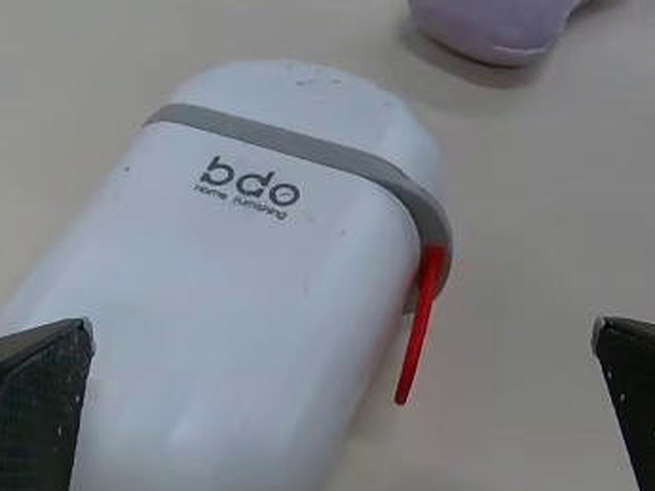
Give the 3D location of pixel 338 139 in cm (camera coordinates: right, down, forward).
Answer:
(0.2, -2.1, 14.8)

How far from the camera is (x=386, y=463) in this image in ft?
0.46

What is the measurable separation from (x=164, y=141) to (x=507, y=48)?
130mm

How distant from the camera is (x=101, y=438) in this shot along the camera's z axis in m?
0.10

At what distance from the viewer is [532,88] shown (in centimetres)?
24.5

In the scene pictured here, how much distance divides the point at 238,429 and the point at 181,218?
4.4cm

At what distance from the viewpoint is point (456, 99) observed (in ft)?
0.78

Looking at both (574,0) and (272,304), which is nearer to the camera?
(272,304)

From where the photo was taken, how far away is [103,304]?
120mm

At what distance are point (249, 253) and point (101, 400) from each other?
3.7cm

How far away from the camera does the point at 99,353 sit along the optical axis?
0.11m

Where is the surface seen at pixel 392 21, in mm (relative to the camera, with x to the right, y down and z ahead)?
(22, -77, 265)

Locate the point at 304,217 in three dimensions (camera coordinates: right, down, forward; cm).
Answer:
(-0.4, -0.5, 13.5)

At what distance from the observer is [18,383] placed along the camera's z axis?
2.88 inches

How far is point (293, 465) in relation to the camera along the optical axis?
4.32 inches

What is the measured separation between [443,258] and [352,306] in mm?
30

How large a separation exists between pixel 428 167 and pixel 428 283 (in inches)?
0.93

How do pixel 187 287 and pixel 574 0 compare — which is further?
pixel 574 0

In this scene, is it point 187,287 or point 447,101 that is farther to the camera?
point 447,101

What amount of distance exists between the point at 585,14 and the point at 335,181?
180mm

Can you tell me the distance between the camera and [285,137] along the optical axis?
0.488ft
